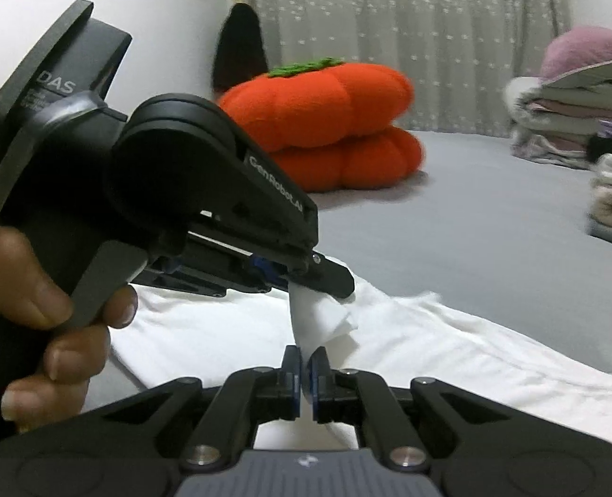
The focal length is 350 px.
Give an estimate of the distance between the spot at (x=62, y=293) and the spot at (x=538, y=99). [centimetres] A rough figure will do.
Approx. 112 centimetres.

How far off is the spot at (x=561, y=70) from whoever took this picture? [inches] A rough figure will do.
Approx. 27 inches.

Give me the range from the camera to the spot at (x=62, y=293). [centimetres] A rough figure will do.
Approx. 9 centimetres.

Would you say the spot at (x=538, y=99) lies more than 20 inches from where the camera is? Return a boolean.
True

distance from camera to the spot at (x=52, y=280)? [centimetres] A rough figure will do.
Approx. 9 centimetres.

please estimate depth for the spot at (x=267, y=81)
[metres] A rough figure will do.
Approx. 0.54 metres.

